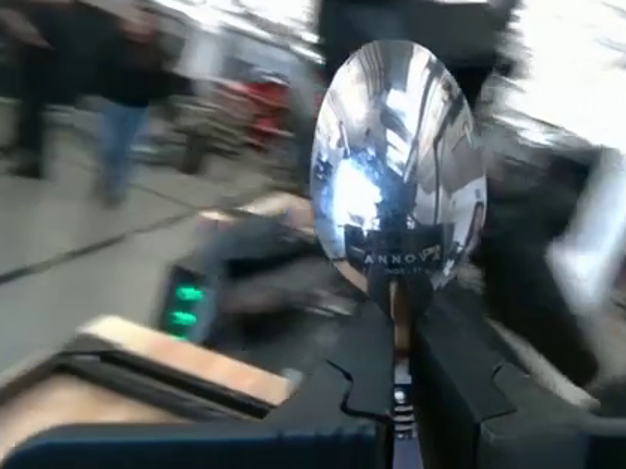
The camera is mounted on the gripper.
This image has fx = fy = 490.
Of pixel column 505, row 26 and the spoon at column 395, row 171, the more remote from the camera is pixel column 505, row 26.
Of pixel column 241, row 114 and pixel column 57, row 336, the more remote from the camera is pixel column 241, row 114.
Of pixel column 64, row 250 and pixel column 277, row 47, the more remote from the camera is pixel column 277, row 47.
Of pixel column 393, row 278 and pixel column 78, row 153, the more remote from the camera is pixel column 78, row 153.
